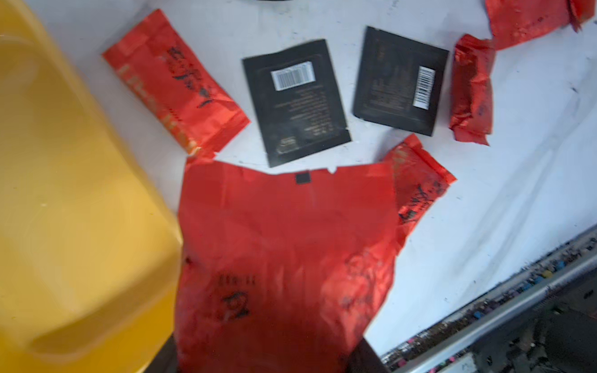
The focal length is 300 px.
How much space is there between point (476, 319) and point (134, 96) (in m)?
0.399

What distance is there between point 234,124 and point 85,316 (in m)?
0.183

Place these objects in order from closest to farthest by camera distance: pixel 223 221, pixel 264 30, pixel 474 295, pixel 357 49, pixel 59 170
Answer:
pixel 223 221 < pixel 59 170 < pixel 264 30 < pixel 357 49 < pixel 474 295

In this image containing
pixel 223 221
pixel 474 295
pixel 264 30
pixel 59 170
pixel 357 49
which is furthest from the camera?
pixel 474 295

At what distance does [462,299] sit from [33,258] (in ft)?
1.304

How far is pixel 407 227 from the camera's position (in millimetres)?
260

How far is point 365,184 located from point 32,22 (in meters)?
0.192

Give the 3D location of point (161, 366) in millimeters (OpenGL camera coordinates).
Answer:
(-33, -41, -72)

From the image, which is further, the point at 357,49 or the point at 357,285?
the point at 357,49

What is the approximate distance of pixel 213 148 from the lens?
23.8 centimetres

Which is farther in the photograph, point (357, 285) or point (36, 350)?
point (36, 350)

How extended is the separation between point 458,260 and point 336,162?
0.556 feet

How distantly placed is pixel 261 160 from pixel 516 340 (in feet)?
1.105

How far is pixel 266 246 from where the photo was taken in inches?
2.67

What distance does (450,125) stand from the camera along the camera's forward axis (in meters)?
0.289

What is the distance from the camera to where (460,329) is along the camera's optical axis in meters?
0.350

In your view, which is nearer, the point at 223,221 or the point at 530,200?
the point at 223,221

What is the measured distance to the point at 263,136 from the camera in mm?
256

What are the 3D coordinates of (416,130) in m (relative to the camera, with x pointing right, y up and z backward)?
(0.112, 0.051, -0.304)

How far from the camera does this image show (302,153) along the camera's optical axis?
0.881 ft

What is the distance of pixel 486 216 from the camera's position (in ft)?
1.126

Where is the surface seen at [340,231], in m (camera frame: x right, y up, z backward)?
(0.009, -0.010, -0.073)

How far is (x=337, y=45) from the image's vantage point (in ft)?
0.891
